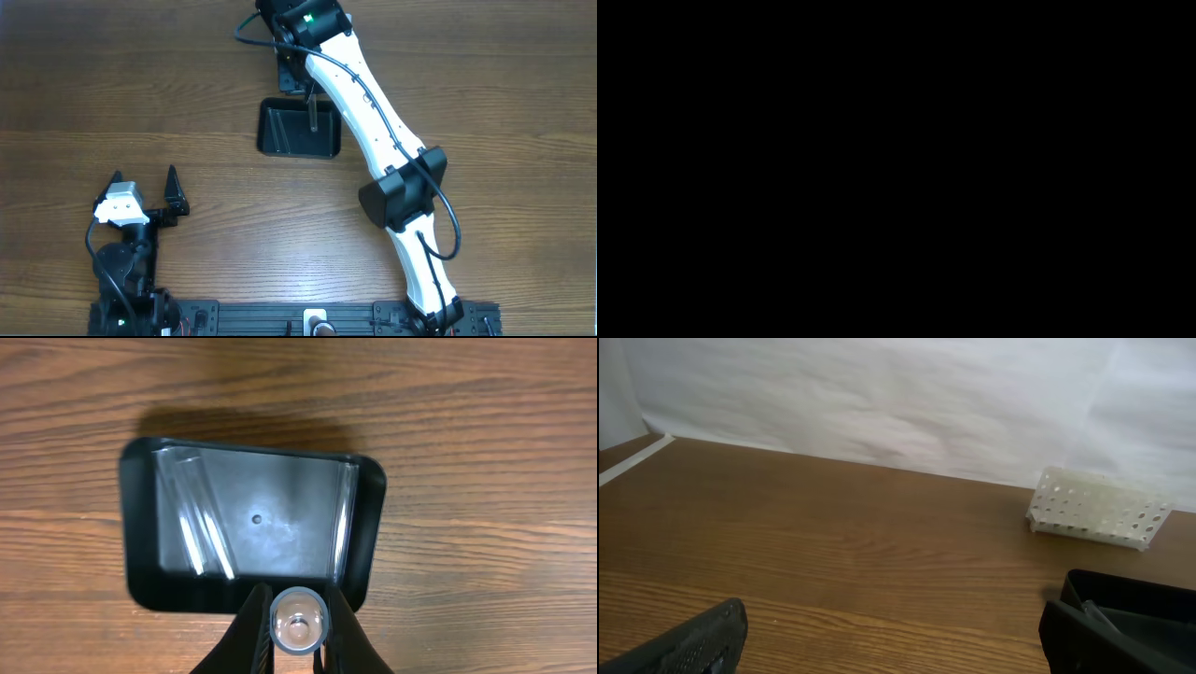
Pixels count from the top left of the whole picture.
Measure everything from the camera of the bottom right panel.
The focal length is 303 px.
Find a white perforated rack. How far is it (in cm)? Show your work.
Position in the image: (1097, 506)
Endpoints: (1032, 496), (1165, 521)
Size in the image = sqrt((1165 - 1032)**2 + (521 - 496)**2) = 135 px
Physical size ~ 19.9 cm
Depth = focal length * physical size / size in the image = 303 * 19.9 / 135 = 44.7 cm
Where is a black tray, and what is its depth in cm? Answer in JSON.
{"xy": [1139, 585], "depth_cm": 33.6}
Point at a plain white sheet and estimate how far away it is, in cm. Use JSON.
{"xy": [878, 394], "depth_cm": 57.2}
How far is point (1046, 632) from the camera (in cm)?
9.0
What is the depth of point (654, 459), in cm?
54.8
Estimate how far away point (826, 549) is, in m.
0.390
